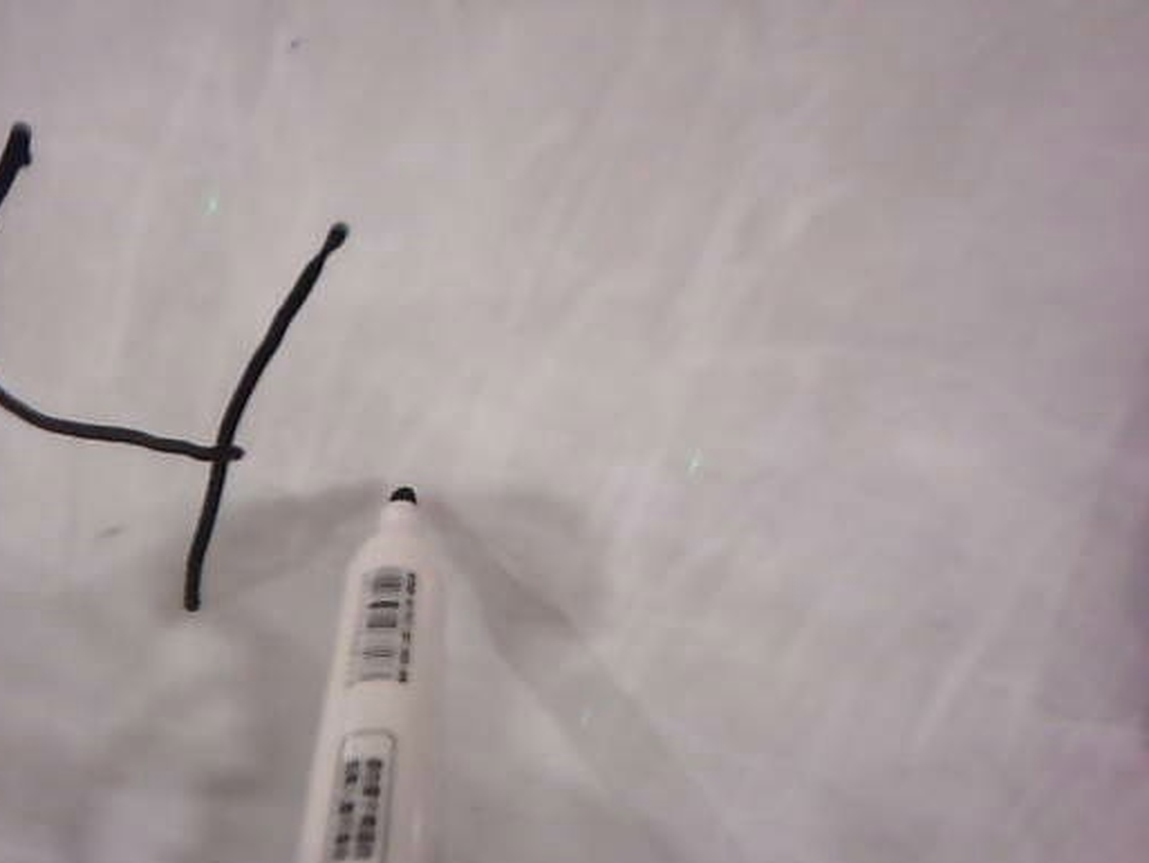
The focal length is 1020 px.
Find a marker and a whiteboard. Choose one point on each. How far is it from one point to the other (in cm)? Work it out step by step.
Marker: at (363, 785), depth ≈ 10.9 cm
Whiteboard: at (793, 449), depth ≈ 16.7 cm
Gap across the image ≈ 7.7 cm
Depth gap = 16.7 − 10.9 = 5.8 cm
Straight-line distance = √(gap across the image² + depth gap²) = √(7.7² + 5.8²) = 9.6 cm
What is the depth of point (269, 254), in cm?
16.8
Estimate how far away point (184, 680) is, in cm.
20.6
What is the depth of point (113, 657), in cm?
20.6
